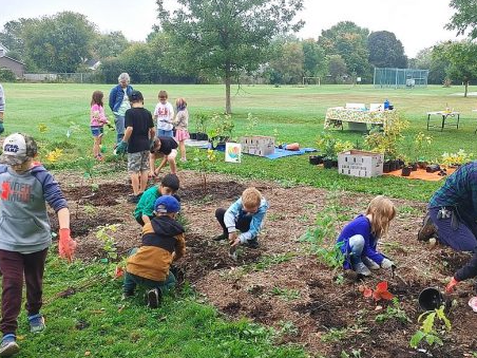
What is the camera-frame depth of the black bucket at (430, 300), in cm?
448.8
